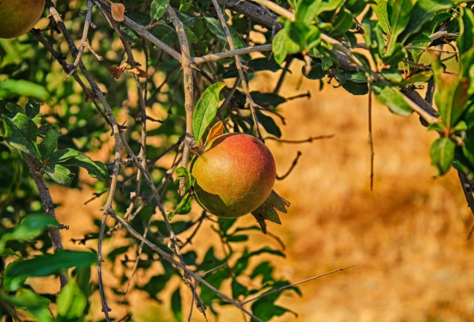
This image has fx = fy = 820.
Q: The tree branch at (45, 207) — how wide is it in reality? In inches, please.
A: 0.4 in.
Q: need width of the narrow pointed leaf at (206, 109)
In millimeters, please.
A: 19 mm.
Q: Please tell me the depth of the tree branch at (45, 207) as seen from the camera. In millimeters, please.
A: 748 mm.
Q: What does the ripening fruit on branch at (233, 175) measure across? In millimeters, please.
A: 75 mm.
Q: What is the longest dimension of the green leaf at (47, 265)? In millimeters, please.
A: 69 mm.
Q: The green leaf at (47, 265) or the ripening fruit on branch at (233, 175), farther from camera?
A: The ripening fruit on branch.
